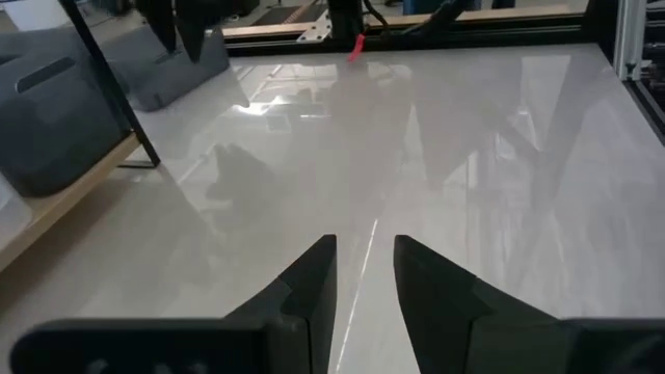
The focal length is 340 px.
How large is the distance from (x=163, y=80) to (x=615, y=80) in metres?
0.593

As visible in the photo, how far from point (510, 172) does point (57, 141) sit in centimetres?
40.0

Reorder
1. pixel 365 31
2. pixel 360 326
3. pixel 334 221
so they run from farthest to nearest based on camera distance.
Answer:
pixel 365 31
pixel 334 221
pixel 360 326

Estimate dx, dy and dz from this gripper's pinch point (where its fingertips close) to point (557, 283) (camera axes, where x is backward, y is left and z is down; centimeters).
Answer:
(-10.8, -13.5, 4.2)

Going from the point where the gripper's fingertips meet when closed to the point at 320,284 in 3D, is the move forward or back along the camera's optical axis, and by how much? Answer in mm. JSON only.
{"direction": "back", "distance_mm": 38}

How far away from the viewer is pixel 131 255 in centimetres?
29.3

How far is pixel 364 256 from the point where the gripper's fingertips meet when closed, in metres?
0.151

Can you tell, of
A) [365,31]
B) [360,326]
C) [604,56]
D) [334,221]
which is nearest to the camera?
[360,326]

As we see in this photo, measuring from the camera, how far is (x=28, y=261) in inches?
12.05

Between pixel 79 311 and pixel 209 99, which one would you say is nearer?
pixel 79 311

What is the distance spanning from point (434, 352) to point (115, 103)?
1.242ft

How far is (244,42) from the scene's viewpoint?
25.62 inches

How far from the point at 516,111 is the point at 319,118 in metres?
0.224

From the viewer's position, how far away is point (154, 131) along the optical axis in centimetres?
45.7

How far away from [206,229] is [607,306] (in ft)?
0.988

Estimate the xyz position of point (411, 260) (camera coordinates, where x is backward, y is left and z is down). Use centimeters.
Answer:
(-8.6, -2.0, 1.8)

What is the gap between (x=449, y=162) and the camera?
0.320 m

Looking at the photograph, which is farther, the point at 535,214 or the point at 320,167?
the point at 320,167

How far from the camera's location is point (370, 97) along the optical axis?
439 mm

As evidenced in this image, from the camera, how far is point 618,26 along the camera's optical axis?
401 millimetres

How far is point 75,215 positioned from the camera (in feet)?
1.134

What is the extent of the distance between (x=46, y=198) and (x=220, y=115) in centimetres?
22.4

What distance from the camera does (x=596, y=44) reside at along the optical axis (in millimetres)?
451

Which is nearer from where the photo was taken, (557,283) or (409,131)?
(557,283)

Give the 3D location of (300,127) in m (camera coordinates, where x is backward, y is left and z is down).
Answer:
(-0.408, 0.042, -0.076)

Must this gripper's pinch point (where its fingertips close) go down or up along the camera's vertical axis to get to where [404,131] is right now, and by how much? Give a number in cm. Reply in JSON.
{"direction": "up", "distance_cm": 8.3}

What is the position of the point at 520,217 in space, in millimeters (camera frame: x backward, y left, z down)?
(-261, -144, 21)
